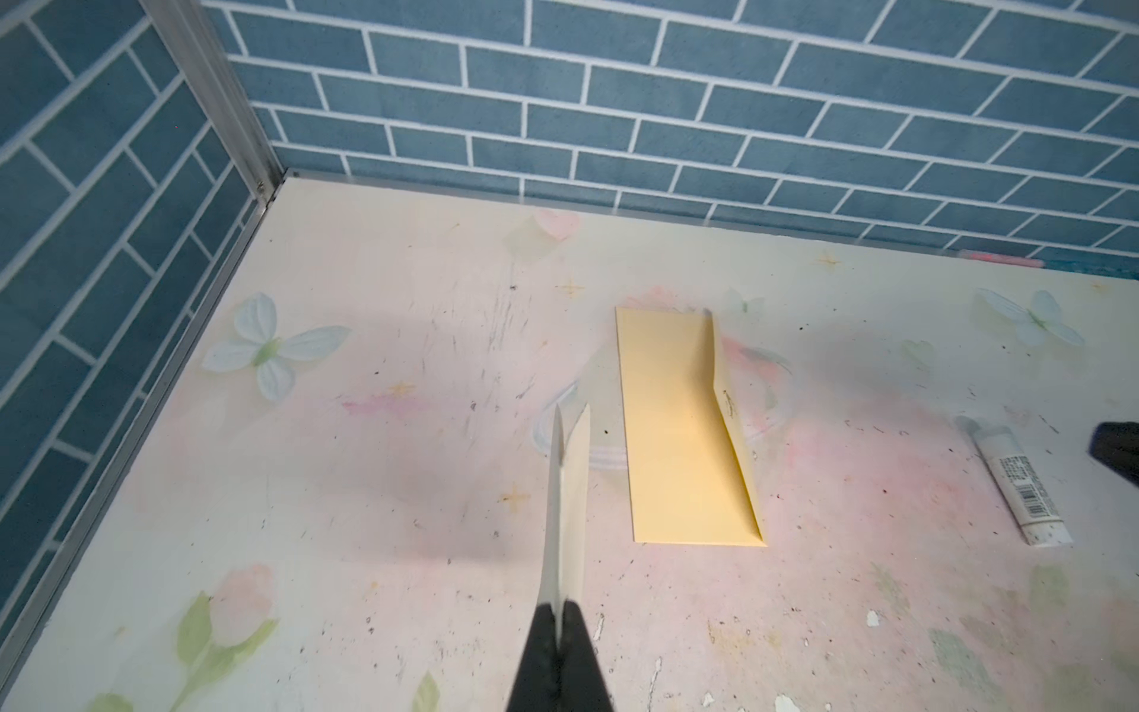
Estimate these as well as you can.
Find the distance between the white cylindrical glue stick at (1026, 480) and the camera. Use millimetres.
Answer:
349 mm.
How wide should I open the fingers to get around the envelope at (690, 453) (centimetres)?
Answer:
11.2 cm.
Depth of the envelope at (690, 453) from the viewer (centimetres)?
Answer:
35.4 cm.
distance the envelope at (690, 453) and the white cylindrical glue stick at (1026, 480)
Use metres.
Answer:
0.294 m.
